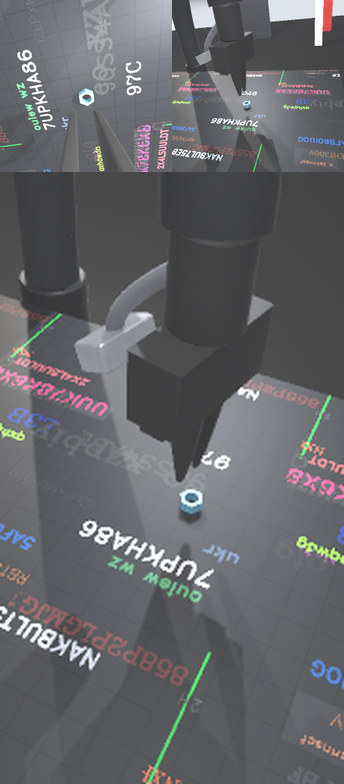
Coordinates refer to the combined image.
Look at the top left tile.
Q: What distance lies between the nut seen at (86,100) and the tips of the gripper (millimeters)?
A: 42 mm
